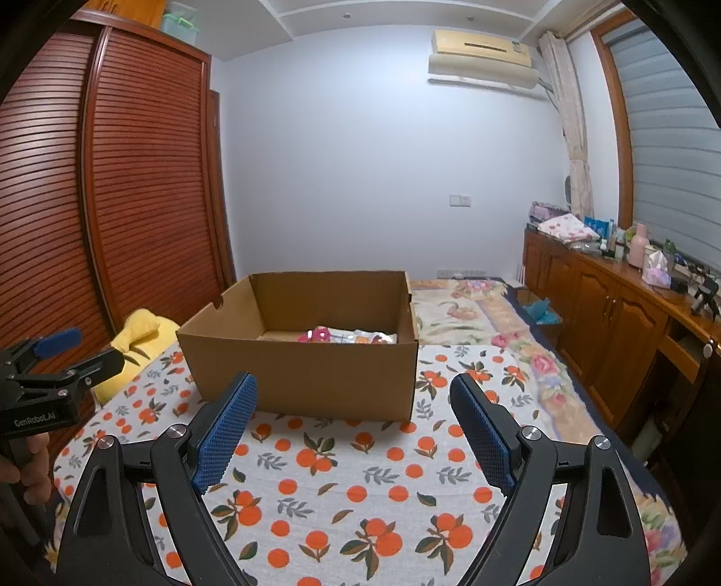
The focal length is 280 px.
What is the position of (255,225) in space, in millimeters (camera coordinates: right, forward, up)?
(-829, 2219, 624)

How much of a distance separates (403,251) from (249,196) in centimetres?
136.7

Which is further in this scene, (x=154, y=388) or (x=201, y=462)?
(x=154, y=388)

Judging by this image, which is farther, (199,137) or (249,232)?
(249,232)

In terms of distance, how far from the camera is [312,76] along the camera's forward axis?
166.4 centimetres

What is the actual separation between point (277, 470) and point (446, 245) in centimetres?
210.3

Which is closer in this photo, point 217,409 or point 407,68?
point 217,409

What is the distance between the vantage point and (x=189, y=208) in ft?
3.483

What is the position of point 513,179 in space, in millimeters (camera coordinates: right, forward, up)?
(1266, 1785, 940)

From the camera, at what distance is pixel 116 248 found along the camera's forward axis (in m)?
0.677

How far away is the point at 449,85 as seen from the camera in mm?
1571

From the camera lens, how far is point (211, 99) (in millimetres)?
1625

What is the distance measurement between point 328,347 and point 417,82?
2.210m

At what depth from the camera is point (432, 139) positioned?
5.835ft

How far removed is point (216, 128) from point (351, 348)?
2.413m

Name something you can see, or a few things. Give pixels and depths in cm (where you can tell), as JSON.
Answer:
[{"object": "open cardboard box", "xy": [307, 374], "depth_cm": 30.2}, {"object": "wooden cabinet", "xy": [618, 307]}, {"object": "yellow plush toy", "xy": [140, 334], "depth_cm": 61.4}, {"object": "orange-patterned cloth", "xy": [343, 487], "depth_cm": 24.0}]

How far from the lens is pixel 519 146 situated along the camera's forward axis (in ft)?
5.453

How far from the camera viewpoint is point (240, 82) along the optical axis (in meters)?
1.713
